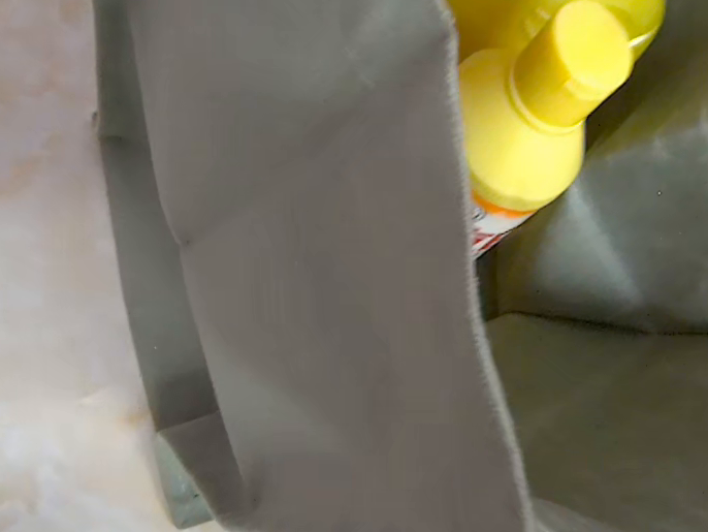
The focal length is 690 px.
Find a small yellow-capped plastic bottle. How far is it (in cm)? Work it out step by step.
Position in the image: (533, 92)
Edge pixels: (481, 50), (575, 175)
Span in pixels = sqrt((575 - 481)^2 + (175 - 50)^2) = 156 px
Physical span: about 4.8 cm
Distance from the camera = focal length * physical span / span in pixels = 690 * 4.8 / 156 = 21.2 cm
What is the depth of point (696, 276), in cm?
29.9
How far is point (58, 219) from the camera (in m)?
0.36
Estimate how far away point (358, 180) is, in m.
0.14
